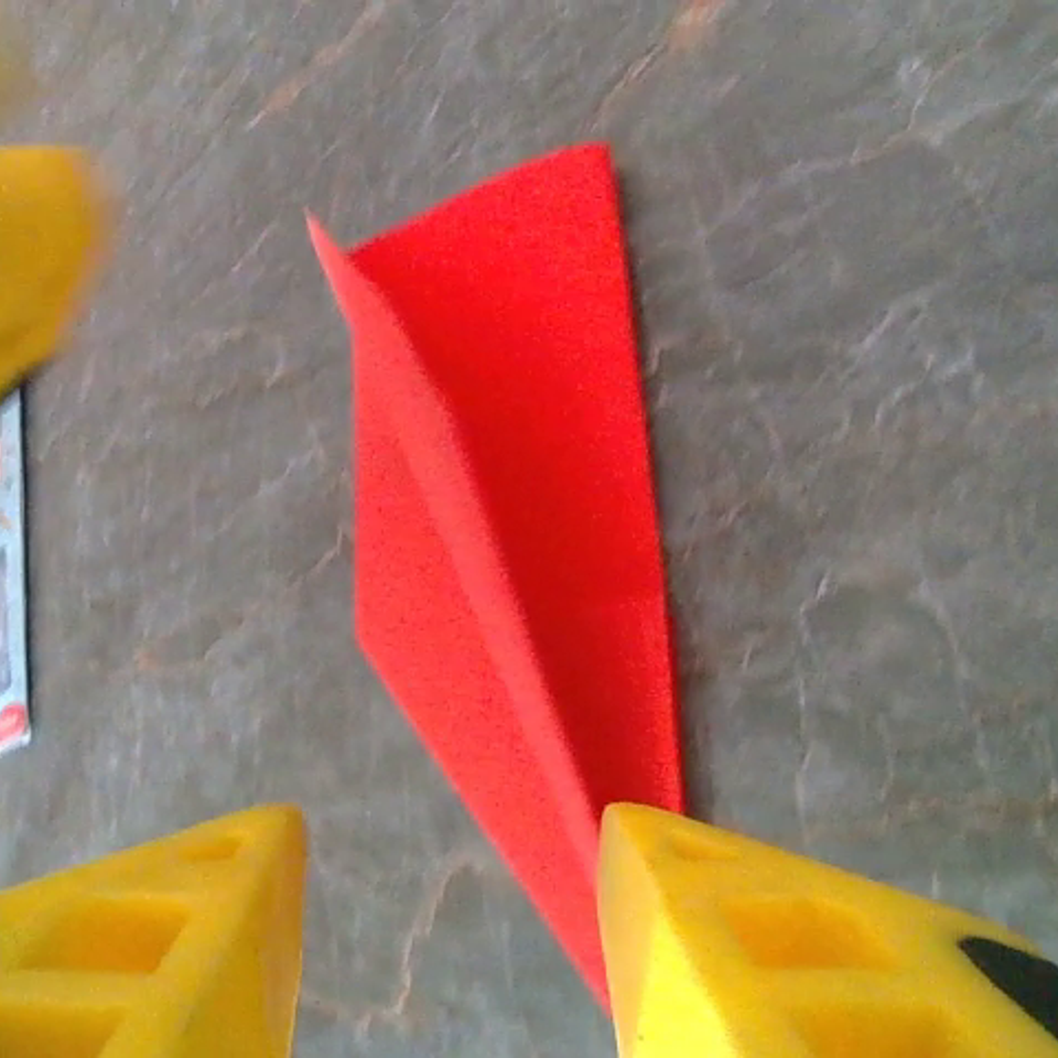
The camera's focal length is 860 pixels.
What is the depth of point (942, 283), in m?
0.14
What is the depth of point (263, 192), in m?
0.30
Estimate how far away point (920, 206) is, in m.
0.14
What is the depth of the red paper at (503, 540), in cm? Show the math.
Physical size ≈ 17.1 cm
Edge pixels: (462, 196), (549, 925)
Size in the image = √((549 - 462)² + (925 - 196)²) = 734 px
Distance = focal length × physical size / size in the image = 860 × 17.1 / 734 = 20.0 cm
